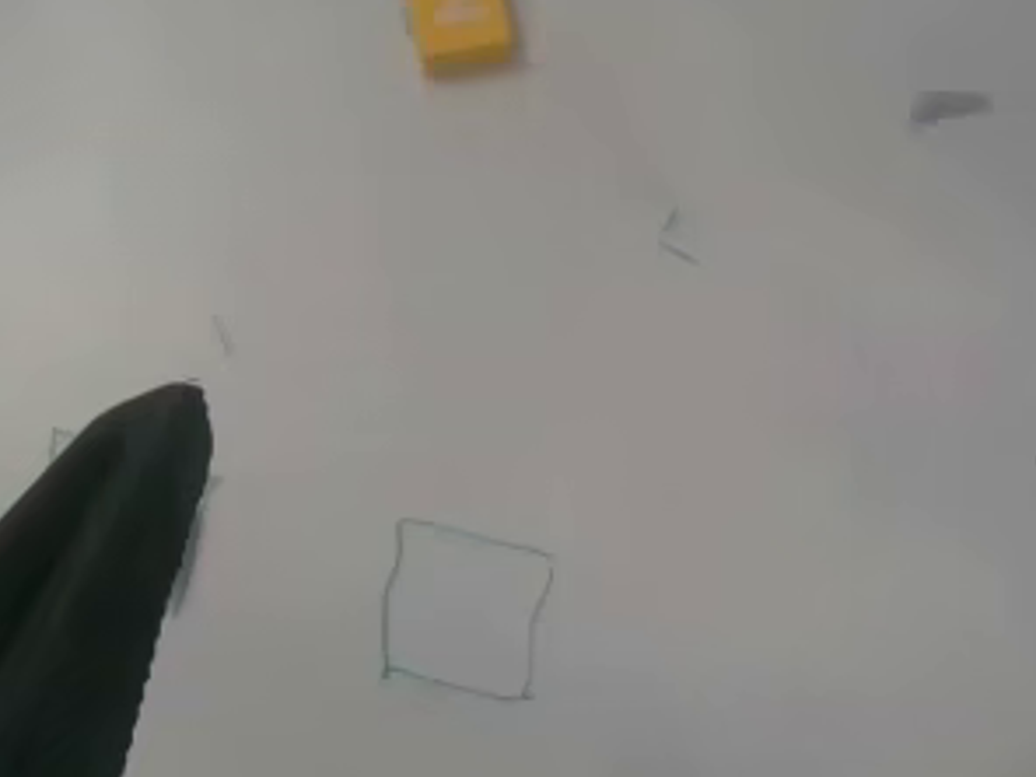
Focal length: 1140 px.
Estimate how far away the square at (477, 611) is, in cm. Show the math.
Actual size ≈ 4.6 cm
Endpoints: (387, 595), (532, 622)
Size in pixels = sqrt((532 - 387)^2 + (622 - 595)^2) = 147 px
Depth = focal length * actual size / size in pixels = 1140 * 4.6 / 147 = 35.7 cm
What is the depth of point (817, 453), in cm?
37.1
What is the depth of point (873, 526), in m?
0.37
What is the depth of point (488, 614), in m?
0.36
